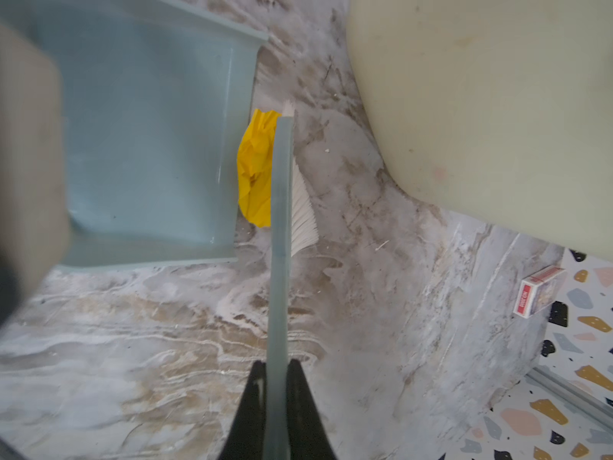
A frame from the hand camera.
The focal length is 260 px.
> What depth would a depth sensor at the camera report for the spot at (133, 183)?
The spot at (133, 183) lies at roughly 13.8 cm from the camera.
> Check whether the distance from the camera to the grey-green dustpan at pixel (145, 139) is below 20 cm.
yes
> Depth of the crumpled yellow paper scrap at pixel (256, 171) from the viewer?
Measured from the camera, the crumpled yellow paper scrap at pixel (256, 171) is 16.4 cm away.
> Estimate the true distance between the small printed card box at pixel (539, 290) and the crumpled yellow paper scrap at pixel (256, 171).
The actual distance between the small printed card box at pixel (539, 290) and the crumpled yellow paper scrap at pixel (256, 171) is close to 50.3 cm.
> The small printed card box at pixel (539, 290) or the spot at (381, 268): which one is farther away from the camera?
From the camera's viewpoint, the farther of the small printed card box at pixel (539, 290) and the spot at (381, 268) is the small printed card box at pixel (539, 290).
